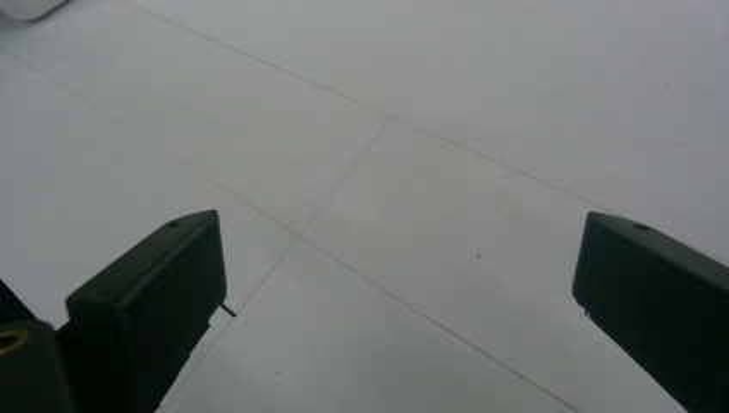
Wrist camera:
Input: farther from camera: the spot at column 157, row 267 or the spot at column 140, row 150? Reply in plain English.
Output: Of the spot at column 157, row 267 and the spot at column 140, row 150, the camera is farther from the spot at column 140, row 150.
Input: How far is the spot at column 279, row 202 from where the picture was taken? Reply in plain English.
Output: The camera depth at the spot at column 279, row 202 is 213mm.
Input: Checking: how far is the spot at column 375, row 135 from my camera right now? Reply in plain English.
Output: From the viewpoint of this photo, the spot at column 375, row 135 is 227mm away.
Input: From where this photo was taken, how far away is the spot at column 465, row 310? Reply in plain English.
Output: The spot at column 465, row 310 lies at roughly 173mm from the camera.
